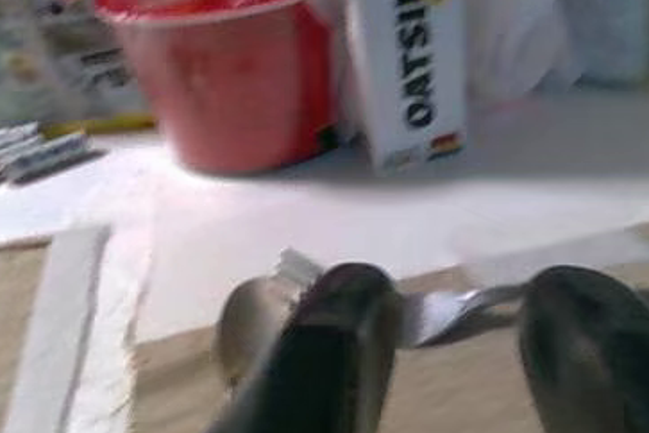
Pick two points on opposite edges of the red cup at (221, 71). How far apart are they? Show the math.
True span: about 9.0 cm
Opposite edges: (136, 75), (329, 67)
Span in pixels = sqrt((329 - 136)^2 + (75 - 67)^2) = 193 px
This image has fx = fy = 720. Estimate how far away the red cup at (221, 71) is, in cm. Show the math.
Depth = focal length * true span / span in pixels = 720 * 9.0 / 193 = 33.6 cm
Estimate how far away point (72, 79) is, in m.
0.40
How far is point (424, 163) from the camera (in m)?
0.33
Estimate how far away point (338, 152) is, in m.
0.36
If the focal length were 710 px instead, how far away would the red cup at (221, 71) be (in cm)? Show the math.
Depth = focal length * true span / span in pixels = 710 * 9.0 / 193 = 33.1 cm
